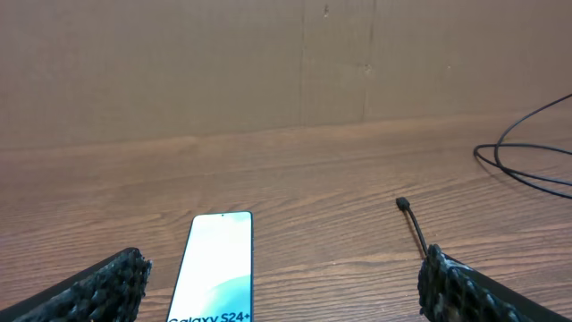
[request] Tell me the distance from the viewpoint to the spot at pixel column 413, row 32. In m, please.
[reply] The camera is 0.599m from the spot at pixel column 413, row 32.
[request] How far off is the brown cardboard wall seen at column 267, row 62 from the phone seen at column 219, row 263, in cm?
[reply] It comes to 40.6cm.
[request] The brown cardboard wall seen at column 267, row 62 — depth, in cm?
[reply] 57.2cm or so.
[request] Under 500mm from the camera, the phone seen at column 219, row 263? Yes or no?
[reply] Yes
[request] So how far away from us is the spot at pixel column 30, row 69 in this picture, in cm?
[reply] Around 50.3cm.
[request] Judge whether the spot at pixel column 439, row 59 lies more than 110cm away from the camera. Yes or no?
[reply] No
